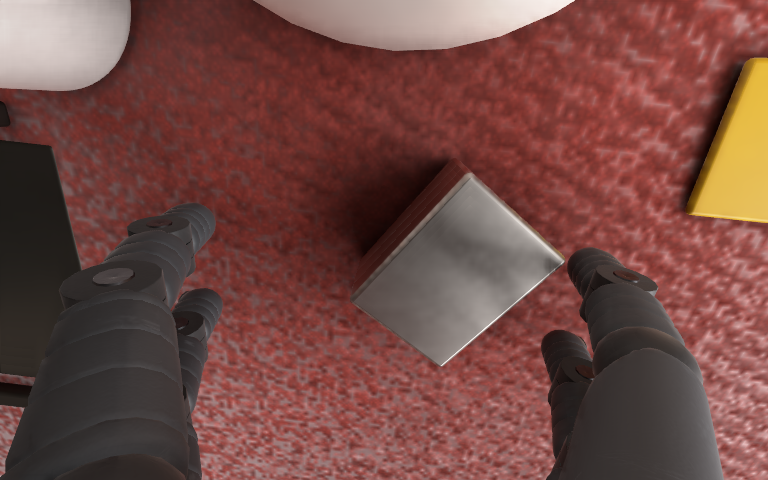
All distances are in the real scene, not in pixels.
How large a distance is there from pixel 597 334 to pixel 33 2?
16.7 centimetres

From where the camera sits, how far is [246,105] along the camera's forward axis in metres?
0.13

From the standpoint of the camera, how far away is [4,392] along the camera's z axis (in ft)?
0.60

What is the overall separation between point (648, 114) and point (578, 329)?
0.309 ft

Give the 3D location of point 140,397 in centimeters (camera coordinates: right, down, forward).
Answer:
(-3.4, 2.2, 4.7)

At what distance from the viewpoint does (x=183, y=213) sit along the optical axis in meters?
0.11

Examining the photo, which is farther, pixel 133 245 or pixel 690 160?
pixel 690 160

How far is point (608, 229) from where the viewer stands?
141mm

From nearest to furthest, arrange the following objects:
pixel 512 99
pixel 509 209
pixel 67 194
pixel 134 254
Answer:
pixel 134 254, pixel 509 209, pixel 512 99, pixel 67 194

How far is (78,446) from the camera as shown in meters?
0.04

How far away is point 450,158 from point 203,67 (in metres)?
0.10

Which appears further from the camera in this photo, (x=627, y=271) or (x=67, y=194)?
(x=67, y=194)

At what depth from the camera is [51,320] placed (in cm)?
17.2

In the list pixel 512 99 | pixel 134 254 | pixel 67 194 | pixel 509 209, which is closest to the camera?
pixel 134 254

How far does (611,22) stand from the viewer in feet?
0.38

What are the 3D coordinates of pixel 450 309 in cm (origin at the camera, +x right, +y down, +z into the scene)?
(2.3, 2.4, 11.8)

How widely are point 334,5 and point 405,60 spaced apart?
5.8cm

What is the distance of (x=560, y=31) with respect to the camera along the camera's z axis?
0.12 meters

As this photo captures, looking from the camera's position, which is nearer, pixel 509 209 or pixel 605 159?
pixel 509 209

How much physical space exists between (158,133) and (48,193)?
2.37 inches

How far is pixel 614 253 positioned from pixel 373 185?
10.6 cm

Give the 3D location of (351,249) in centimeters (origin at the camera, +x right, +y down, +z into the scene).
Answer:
(-1.4, 0.4, 15.0)

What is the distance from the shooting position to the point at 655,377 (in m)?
0.06
